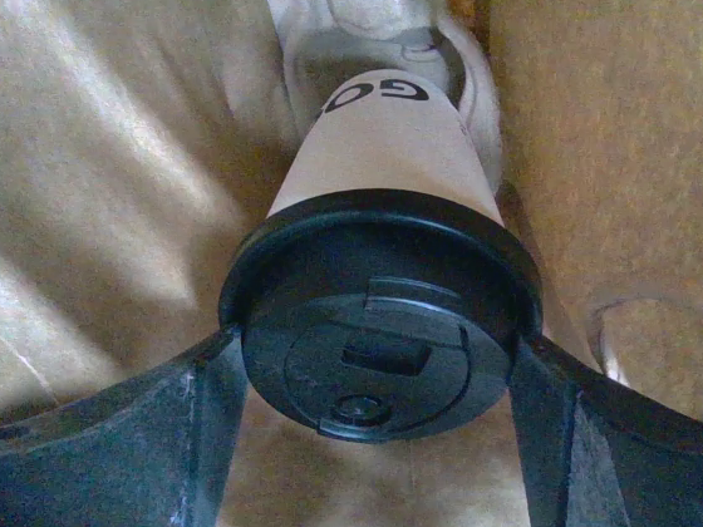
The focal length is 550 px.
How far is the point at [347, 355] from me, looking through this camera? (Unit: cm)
It's about 13.4 centimetres away.
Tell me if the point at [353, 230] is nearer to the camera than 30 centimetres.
Yep
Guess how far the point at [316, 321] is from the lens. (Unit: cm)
The camera is 12.5 centimetres from the point at [316, 321].
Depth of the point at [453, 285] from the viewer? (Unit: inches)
Close to 4.8 inches.
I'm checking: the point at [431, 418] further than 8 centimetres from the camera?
Yep
